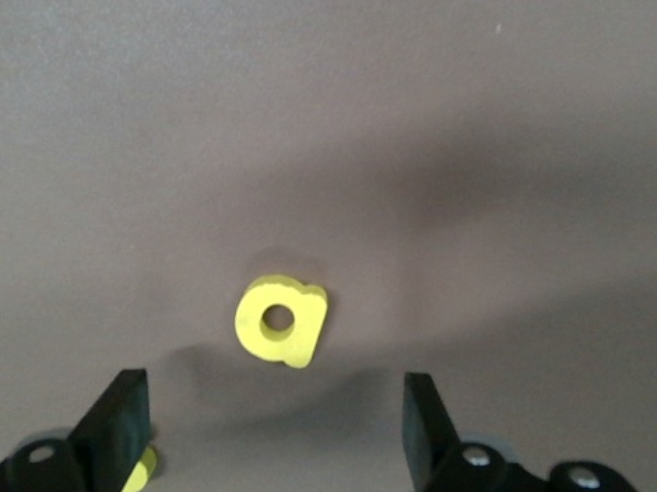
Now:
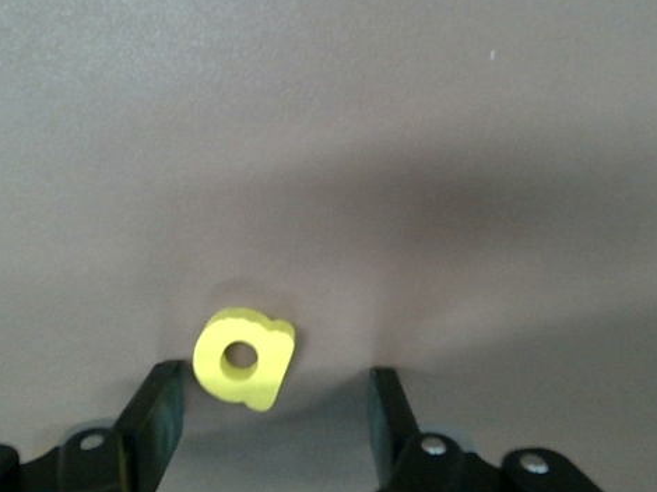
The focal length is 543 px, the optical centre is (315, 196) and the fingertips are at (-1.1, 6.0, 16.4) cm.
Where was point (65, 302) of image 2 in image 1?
[114, 277]
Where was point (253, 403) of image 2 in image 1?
[292, 361]
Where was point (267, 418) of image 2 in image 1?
[304, 377]
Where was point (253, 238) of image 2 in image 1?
[285, 209]
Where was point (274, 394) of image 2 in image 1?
[310, 352]
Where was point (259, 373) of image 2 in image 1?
[296, 334]
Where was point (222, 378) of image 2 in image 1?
[262, 339]
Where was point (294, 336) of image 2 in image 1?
[326, 298]
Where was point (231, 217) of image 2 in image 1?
[263, 191]
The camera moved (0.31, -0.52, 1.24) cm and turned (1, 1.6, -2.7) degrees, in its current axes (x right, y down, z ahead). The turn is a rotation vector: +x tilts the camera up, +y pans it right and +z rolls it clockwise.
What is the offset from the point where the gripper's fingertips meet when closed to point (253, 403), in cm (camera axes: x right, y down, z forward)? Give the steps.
In image 1: (292, 361)
Lens distortion: small
With the camera's turn undone = (292, 361) rotated by (-1, -1.6, 2.7) degrees = (269, 370)
Shift in y = 370 − 403 = -33 px
Pixels from centre = 370 − 196 = 174 px
Depth = (focal length × move down − pixels from centre × move ahead) ÷ shift = (543 × (-0.52) − 174 × 1.24) ÷ (-33) = (-282.36 − 215.76) ÷ (-33) = -498.12 ÷ (-33) = 15.1 cm
Right of the camera = (x − centre x) × depth ÷ focal length = (253 − 315) × 15.1 ÷ 543 = -1.7 cm
Down from the camera = (y − centre y) × depth ÷ focal length = (403 − 196) × 15.1 ÷ 543 = 5.8 cm
From the fingertips = (right, down, depth) − fingertips = (-1.7, 5.8, 15.1) − (-1.1, 6.0, 16.4) = (-0.6, -0.2, -1.3) cm
Between the fingers? yes
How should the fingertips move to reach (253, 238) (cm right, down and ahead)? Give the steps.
In image 1: (285, 209)
Lens distortion: small
With the camera's turn undone = (285, 209) rotated by (-1, -1.6, 2.7) degrees = (269, 217)
Shift in y = 217 − 238 = -21 px
Pixels from centre = 217 − 196 = 21 px
Depth = (focal length × move down − pixels from centre × move ahead) ÷ shift = (543 × (-0.52) − 21 × 1.24) ÷ (-21) = (-282.36 − 26.04) ÷ (-21) = -308.4 ÷ (-21) = 14.7 cm
Right of the camera = (x − centre x) × depth ÷ focal length = (253 − 315) × 14.7 ÷ 543 = -1.7 cm
Down from the camera = (y − centre y) × depth ÷ focal length = (238 − 196) × 14.7 ÷ 543 = 1.1 cm
From the fingertips = (right, down, depth) − fingertips = (-1.7, 1.1, 14.7) − (-1.1, 6.0, 16.4) = (-0.6, -4.9, -1.7) cm
Between the fingers? no
